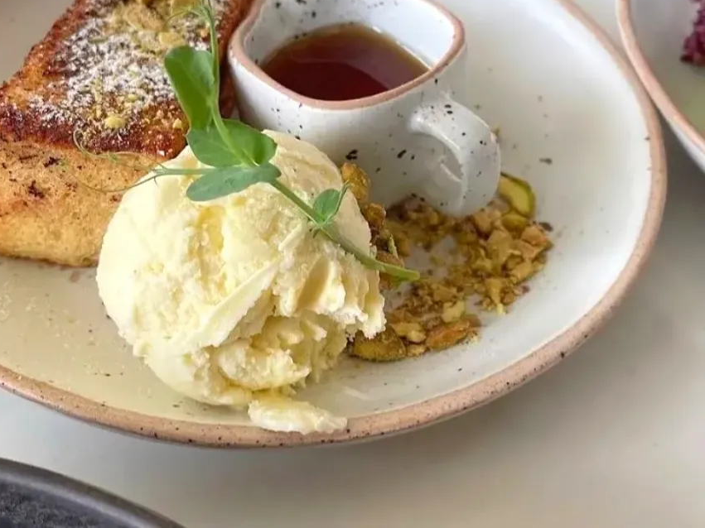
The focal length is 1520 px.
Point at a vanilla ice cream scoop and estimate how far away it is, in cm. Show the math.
Pixel: (241, 288)
Edge pixels: (107, 231), (370, 335)
Span in the image = sqrt((370 - 107)^2 + (335 - 231)^2) = 283 px
True span: about 6.2 cm
Depth = focal length * true span / span in the image = 1520 * 6.2 / 283 = 33.3 cm
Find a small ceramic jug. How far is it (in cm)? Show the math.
Pixel: (387, 119)
Edge pixels: (255, 5), (496, 184)
Span in the image = sqrt((496 - 255)^2 + (184 - 5)^2) = 300 px
True span: about 7.5 cm
Depth = focal length * true span / span in the image = 1520 * 7.5 / 300 = 38.0 cm
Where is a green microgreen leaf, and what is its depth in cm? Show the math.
Pixel: (240, 145)
Edge pixels: (166, 55), (397, 279)
Span in the image = sqrt((397 - 166)^2 + (279 - 55)^2) = 322 px
True span: about 6.9 cm
Depth = focal length * true span / span in the image = 1520 * 6.9 / 322 = 32.6 cm
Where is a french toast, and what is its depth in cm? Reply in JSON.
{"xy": [112, 79], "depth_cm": 38.1}
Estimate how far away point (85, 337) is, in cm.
35.6
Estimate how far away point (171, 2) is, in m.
0.400
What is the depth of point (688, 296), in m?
0.380
